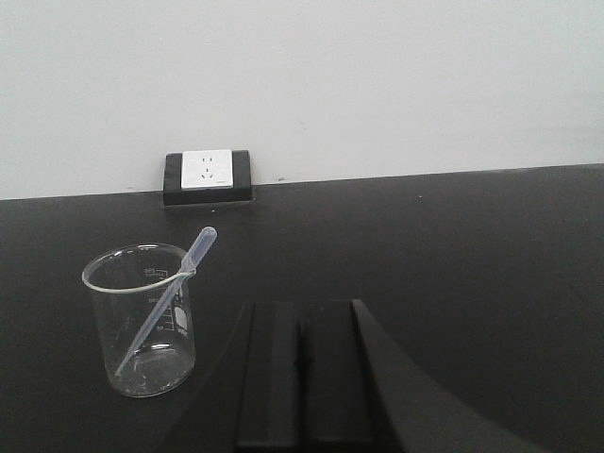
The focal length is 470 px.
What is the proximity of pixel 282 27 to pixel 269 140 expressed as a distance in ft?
0.62

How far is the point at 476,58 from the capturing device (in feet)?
2.69

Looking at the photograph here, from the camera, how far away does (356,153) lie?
86.6 cm

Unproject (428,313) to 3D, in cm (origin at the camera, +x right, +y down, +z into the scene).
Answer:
(12.4, 9.6, 45.1)

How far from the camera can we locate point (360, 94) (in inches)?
32.58

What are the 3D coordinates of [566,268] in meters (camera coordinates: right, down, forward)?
(0.296, 0.061, 0.523)

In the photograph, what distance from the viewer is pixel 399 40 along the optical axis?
800 mm

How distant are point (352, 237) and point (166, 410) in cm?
34.7

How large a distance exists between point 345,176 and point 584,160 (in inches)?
18.28

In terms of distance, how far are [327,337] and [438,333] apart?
35.1 centimetres

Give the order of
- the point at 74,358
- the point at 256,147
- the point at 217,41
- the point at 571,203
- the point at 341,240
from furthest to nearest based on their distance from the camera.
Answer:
the point at 256,147, the point at 217,41, the point at 571,203, the point at 341,240, the point at 74,358

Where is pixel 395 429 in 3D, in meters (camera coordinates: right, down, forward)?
(0.014, 0.031, 0.067)

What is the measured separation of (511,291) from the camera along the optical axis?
0.48m

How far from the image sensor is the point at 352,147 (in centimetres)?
86.1

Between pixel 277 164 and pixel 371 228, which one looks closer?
pixel 371 228

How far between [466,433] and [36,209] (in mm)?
852

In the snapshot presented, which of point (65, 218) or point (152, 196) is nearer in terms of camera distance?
point (65, 218)

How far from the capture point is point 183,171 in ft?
2.61

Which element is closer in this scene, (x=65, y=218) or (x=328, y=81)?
(x=65, y=218)

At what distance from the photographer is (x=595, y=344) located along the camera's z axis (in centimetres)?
39.6

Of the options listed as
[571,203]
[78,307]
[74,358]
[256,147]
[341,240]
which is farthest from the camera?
[256,147]

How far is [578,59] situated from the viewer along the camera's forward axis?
0.83 metres

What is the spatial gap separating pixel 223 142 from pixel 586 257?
58.2 centimetres
